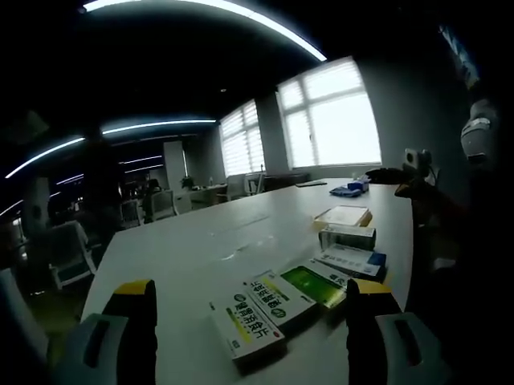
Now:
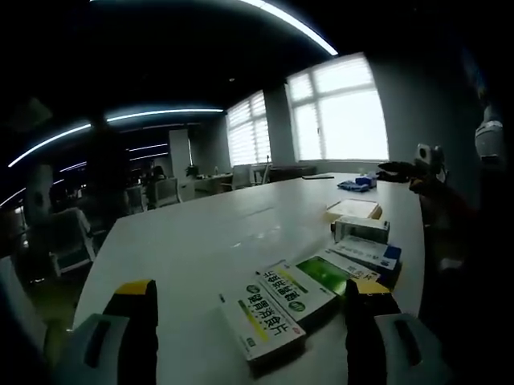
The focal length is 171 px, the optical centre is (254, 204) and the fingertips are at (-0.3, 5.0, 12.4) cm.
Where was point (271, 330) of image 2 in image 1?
[254, 333]
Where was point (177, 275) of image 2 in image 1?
[173, 285]
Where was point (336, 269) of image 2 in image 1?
[319, 277]
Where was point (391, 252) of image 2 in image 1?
[375, 258]
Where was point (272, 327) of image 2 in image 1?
[255, 331]
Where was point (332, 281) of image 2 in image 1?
[314, 290]
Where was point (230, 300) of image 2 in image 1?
[219, 308]
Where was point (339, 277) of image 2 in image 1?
[321, 286]
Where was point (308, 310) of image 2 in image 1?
[289, 316]
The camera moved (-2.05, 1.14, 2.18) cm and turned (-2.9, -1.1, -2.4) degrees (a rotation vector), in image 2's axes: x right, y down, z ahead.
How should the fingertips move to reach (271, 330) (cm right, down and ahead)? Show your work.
In image 1: (254, 333)
Lens distortion: too large to triangulate
Depth by eye ≈ 13.7 cm
Right of the camera ≈ 1.8 cm
Down from the camera ≈ 12.7 cm
From the fingertips = (right, down, depth) - fingertips = (1.8, 12.7, 13.7) - (-0.3, 5.0, 12.4) = (2.1, 7.7, 1.3) cm
Between the fingers? no
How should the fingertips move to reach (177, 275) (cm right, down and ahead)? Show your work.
In image 1: (173, 285)
Lens distortion: too large to triangulate
Depth by eye ≈ 29.2 cm
Right of the camera ≈ -15.3 cm
Down from the camera ≈ 14.1 cm
From the fingertips = (right, down, depth) - fingertips = (-15.3, 14.1, 29.2) - (-0.3, 5.0, 12.4) = (-15.0, 9.1, 16.8) cm
Between the fingers? no
